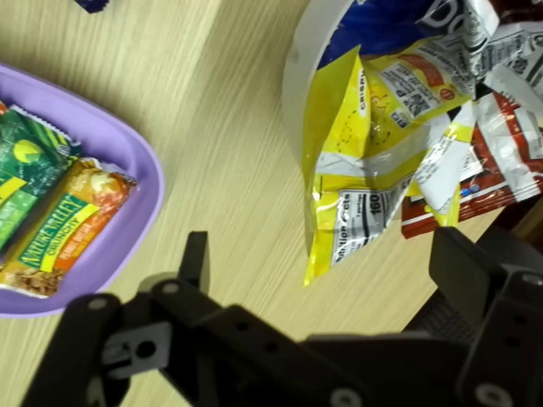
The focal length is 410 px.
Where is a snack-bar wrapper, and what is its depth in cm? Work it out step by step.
Position in the image: (89, 196)
Endpoints: (41, 217), (84, 250)
Span in pixels = √((84 − 41)² + (250 − 217)²) = 54 px
Physical span ≈ 3.9 cm
Distance from the camera = focal length × physical span ÷ span in pixels = 410 × 3.9 ÷ 54 = 29.6 cm
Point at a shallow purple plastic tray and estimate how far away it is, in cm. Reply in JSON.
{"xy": [115, 143], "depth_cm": 29.1}
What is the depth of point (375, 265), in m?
0.498
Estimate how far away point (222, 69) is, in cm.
29.0
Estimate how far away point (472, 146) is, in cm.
24.9
